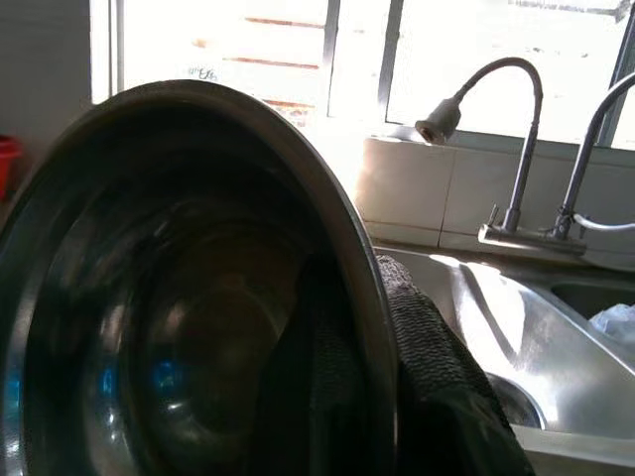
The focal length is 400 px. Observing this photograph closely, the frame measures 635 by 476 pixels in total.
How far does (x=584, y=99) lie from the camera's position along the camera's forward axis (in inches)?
31.03

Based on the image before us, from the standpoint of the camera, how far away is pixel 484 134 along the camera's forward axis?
0.804m

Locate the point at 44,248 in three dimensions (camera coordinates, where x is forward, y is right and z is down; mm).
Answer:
(124, -85, 4)

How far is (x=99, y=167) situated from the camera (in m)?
0.115

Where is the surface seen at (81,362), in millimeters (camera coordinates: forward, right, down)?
(134, -79, 43)

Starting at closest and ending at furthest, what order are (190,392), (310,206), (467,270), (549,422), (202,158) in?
1. (310,206)
2. (202,158)
3. (190,392)
4. (549,422)
5. (467,270)

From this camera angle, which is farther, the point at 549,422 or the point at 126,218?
the point at 549,422

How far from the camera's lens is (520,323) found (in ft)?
2.025

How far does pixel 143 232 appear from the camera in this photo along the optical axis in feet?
0.445

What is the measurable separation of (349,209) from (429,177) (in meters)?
0.744

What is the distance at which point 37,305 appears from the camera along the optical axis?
0.415 feet

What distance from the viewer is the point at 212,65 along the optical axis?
83.2cm

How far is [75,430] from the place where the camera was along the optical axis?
0.420 feet

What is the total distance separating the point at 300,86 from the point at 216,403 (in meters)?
0.780

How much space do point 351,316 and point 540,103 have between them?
0.673m

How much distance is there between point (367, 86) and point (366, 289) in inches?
32.62

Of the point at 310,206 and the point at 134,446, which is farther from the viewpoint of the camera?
the point at 134,446

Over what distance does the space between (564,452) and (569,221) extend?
474 mm

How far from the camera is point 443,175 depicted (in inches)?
30.27

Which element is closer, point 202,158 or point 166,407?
point 202,158

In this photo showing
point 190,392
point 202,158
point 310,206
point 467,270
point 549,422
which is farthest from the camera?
point 467,270

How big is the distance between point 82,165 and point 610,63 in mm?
959

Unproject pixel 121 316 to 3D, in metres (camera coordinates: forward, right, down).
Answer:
(0.139, -0.069, 0.029)
